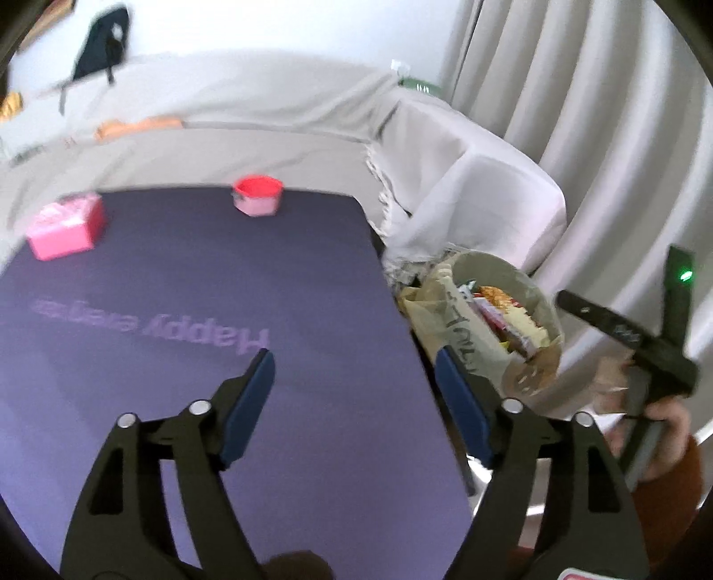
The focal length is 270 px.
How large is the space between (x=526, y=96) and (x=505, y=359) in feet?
2.171

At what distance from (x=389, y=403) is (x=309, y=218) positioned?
10.24 inches

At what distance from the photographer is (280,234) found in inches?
12.69

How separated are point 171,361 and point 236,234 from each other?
177mm

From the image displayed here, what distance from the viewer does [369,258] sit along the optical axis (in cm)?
32.6

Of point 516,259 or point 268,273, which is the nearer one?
point 268,273

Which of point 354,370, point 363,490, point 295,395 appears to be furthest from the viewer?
point 354,370

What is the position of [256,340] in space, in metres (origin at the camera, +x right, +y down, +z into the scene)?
(-0.078, 0.044, 0.209)

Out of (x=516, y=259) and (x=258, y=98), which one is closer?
(x=516, y=259)

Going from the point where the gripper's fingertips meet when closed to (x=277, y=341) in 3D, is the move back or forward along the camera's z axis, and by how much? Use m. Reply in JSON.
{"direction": "forward", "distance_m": 0.083}

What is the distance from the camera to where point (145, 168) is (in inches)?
17.19

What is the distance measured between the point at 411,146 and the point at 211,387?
0.598 meters

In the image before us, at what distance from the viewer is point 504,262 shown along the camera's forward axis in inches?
15.85

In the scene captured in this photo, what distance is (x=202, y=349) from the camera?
18.9 cm

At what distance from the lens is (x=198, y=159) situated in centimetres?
49.4

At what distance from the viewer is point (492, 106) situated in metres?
0.626

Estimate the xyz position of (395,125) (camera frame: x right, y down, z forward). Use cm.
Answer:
(11.9, -45.9, 68.6)

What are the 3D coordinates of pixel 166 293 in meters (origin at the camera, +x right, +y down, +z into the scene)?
(-0.177, 0.007, 0.216)

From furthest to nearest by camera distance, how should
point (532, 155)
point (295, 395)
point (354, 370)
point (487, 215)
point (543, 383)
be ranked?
point (532, 155)
point (487, 215)
point (543, 383)
point (354, 370)
point (295, 395)

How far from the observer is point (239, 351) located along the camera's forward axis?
198 mm

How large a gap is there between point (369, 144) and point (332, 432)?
0.859m

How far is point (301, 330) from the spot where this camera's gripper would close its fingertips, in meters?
0.107

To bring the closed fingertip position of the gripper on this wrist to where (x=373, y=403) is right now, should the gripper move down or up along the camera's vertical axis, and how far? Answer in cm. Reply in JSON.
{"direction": "down", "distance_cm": 5.4}

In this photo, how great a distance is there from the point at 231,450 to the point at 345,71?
993 mm

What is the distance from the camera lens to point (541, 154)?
0.476 m

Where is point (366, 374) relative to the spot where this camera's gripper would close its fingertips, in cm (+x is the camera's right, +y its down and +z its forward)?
(1.0, 3.6, 8.0)

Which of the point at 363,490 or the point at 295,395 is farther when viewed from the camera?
the point at 295,395
